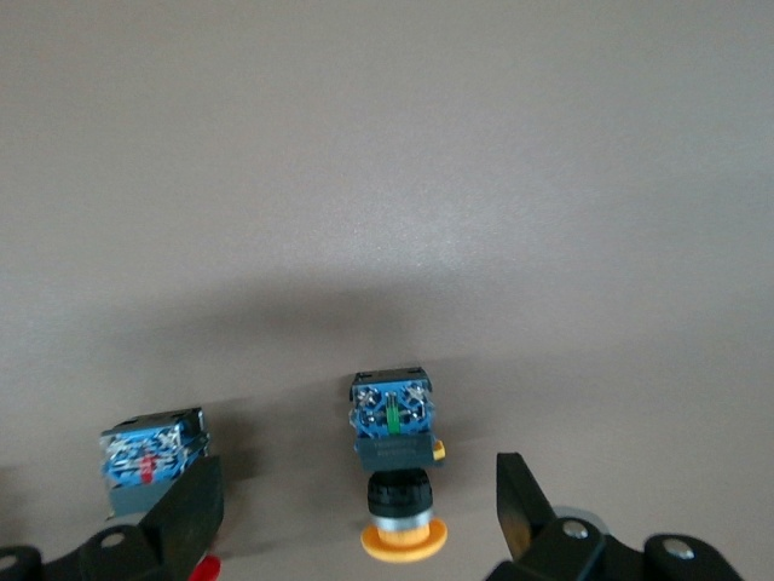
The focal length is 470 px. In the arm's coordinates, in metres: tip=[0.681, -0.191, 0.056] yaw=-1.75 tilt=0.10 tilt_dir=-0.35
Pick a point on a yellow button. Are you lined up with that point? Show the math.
Yellow button: pixel (394, 465)
Where the gripper would land: (362, 431)
Error right in the picture: about 0.014 m
Error up in the picture: about -0.015 m
Picture right, in the arm's axes = (cos(yaw), sin(yaw)) = (cos(-1.75), sin(-1.75)) = (-0.178, -0.984)
Picture up, in the arm's axes = (-sin(yaw), cos(yaw)) = (0.984, -0.178)
Move = error right * picture right + error up * picture up = 0.014 * (-0.178, -0.984) + (-0.015) * (0.984, -0.178) = (-0.017, -0.011) m
Goal = tip + move = (0.681, -0.191) + (-0.017, -0.011) = (0.664, -0.202) m
Distance to move = sqrt((-0.017)^2 + (-0.011)^2) = 0.02025 m
Lined up (within 0.02 m)? 0.02025 >= 0.02, so no
